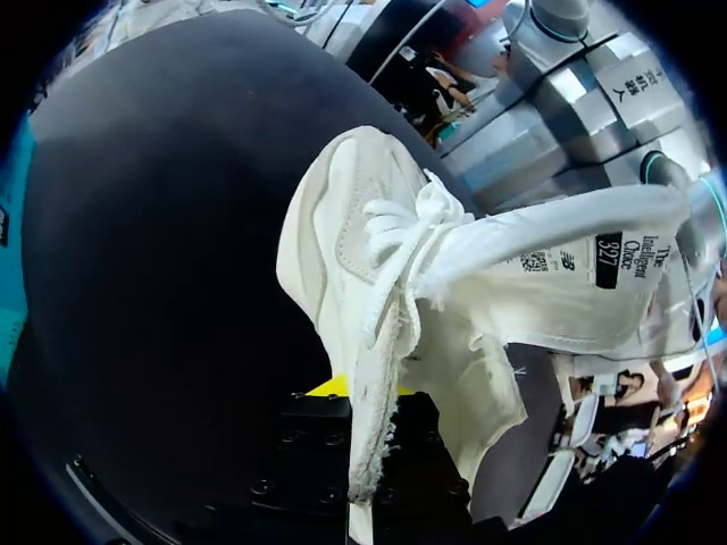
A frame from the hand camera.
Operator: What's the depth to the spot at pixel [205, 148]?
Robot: Depth: 19.5 cm.
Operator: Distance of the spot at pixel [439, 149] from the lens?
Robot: About 72.1 cm.
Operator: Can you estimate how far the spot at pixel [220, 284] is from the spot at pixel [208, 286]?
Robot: It comes to 1.2 cm.
